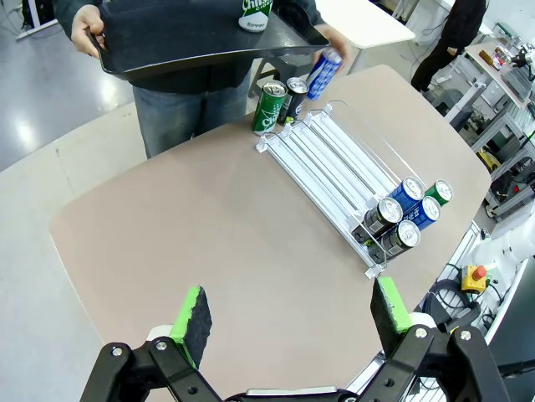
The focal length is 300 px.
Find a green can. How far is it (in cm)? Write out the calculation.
Pixel: (273, 90)
Edge pixels: (257, 104), (279, 111)
Size in pixels = √((279 - 257)² + (111 - 104)²) = 23 px
Physical size ≈ 4.8 cm
Distance from the camera = focal length × physical size / size in pixels = 300 × 4.8 / 23 = 62.6 cm
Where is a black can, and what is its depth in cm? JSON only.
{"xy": [298, 87], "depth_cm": 64.1}
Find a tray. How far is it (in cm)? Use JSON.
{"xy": [164, 37], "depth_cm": 43.5}
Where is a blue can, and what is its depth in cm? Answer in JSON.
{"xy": [329, 62], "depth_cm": 61.0}
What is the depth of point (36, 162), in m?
1.402
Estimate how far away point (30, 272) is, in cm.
114.5
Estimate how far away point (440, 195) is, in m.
0.556
